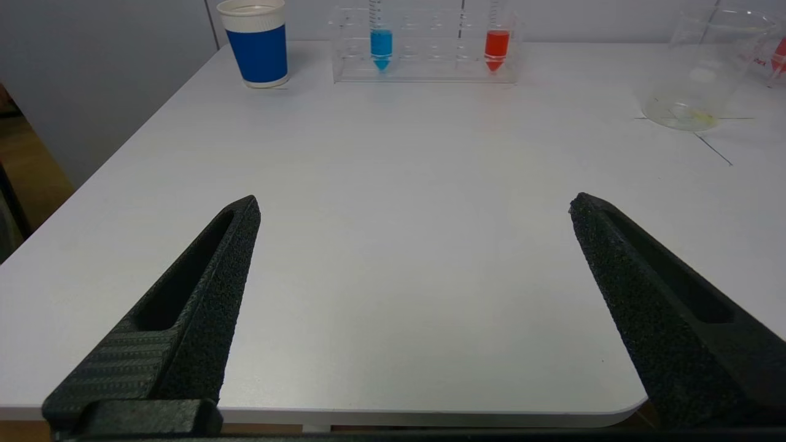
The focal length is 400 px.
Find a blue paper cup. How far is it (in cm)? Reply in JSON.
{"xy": [263, 68], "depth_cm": 48.9}
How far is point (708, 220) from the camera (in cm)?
31.4
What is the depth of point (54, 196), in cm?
149.2
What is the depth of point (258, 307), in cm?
25.4
